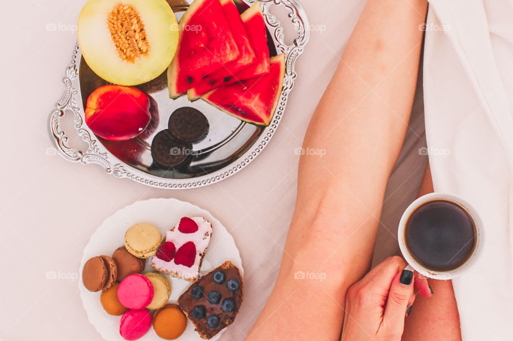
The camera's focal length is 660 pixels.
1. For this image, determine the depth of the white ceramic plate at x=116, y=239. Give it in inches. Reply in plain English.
Measured from the camera, the white ceramic plate at x=116, y=239 is 30.4 inches away.
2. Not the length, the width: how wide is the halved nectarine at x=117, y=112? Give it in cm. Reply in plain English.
Edge to edge, the halved nectarine at x=117, y=112 spans 7.2 centimetres.
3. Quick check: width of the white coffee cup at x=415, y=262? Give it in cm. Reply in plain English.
Edge to edge, the white coffee cup at x=415, y=262 spans 8.4 centimetres.
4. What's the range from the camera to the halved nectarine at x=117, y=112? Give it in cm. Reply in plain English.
From where the picture was taken, the halved nectarine at x=117, y=112 is about 72.1 centimetres away.
